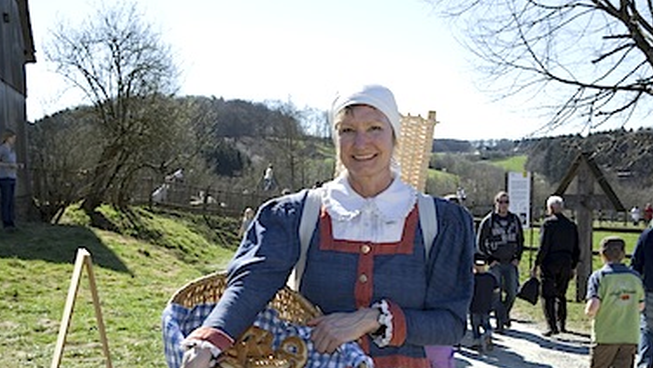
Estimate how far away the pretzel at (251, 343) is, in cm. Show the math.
Opposite edges: (233, 346), (272, 346)
Actual size ~ 11.8 cm
Size in the image = 272 - 233 = 39 px
Focal length ~ 820 px
Depth = focal length * actual size / size in the image = 820 * 11.8 / 39 = 248.1 cm
